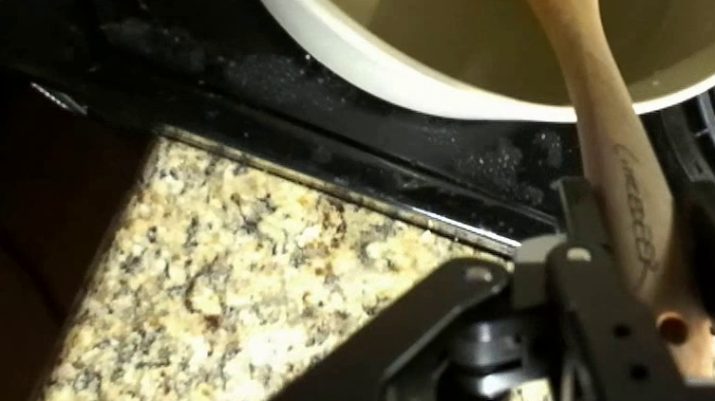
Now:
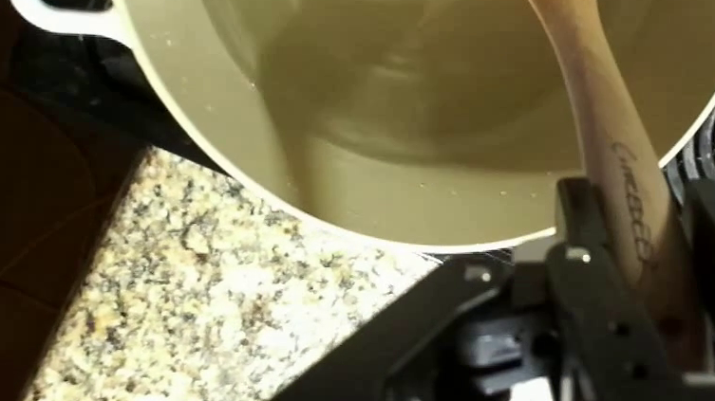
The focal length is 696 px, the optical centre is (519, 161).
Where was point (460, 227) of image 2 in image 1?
hidden
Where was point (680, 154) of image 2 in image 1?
out of view
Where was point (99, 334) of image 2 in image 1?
out of view
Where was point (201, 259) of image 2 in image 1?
[212, 324]
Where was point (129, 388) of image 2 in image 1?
out of view
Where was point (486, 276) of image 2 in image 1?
on the gripper
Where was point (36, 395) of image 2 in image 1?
out of view
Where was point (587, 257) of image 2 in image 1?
on the gripper
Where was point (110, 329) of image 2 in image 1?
out of view
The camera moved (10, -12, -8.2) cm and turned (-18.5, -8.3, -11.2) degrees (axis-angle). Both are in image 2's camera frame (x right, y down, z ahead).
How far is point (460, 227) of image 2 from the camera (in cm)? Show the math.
In image 1: hidden, so can't triangulate
Depth by eye ≈ 30.1 cm
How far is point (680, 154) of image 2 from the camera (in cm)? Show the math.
In image 1: out of view, so can't triangulate
Depth by eye ≈ 42.1 cm
